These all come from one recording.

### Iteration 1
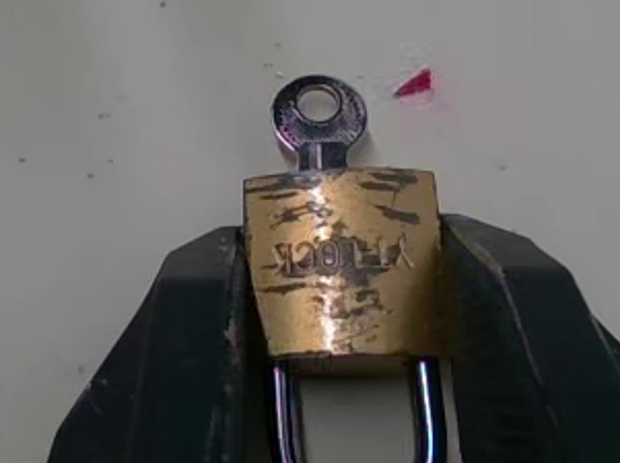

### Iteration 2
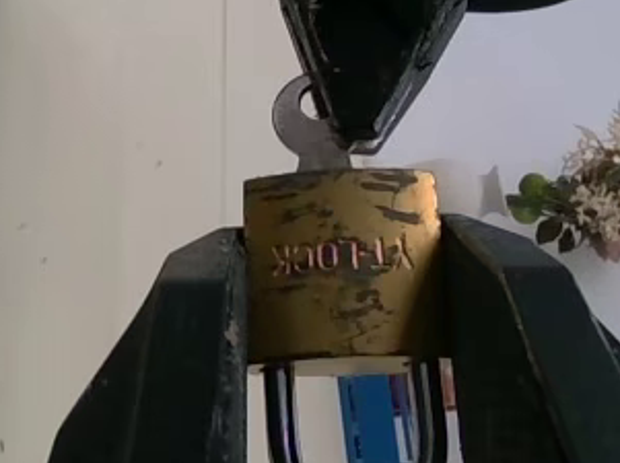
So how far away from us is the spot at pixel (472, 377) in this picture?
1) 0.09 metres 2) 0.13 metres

1

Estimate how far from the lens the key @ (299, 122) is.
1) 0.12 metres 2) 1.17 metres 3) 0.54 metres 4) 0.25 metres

1

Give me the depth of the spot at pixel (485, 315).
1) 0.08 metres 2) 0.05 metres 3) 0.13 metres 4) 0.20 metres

1

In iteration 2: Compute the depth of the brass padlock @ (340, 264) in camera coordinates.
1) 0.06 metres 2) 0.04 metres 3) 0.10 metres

3

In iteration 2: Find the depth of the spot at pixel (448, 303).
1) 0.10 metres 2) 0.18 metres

1

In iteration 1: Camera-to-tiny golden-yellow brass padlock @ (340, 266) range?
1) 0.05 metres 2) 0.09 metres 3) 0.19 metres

2

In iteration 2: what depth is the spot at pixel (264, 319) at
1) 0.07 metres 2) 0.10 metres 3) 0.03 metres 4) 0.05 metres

2

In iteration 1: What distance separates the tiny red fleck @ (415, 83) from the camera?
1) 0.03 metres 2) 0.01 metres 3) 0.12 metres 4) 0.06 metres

3

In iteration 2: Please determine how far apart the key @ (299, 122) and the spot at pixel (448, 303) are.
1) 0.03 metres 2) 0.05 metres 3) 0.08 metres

1

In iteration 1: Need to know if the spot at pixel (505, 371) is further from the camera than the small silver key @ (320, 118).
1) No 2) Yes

1

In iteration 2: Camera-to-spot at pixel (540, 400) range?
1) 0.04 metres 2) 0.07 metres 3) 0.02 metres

2

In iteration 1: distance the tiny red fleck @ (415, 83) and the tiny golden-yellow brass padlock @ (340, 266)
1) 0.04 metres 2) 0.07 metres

1

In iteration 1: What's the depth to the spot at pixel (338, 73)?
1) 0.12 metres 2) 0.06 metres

1

